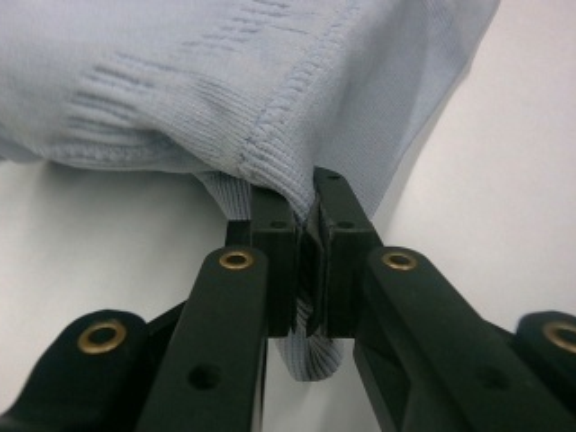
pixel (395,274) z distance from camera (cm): 7
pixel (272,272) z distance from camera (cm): 9
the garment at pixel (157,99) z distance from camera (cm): 10
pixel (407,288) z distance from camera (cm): 7
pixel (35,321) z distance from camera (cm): 12
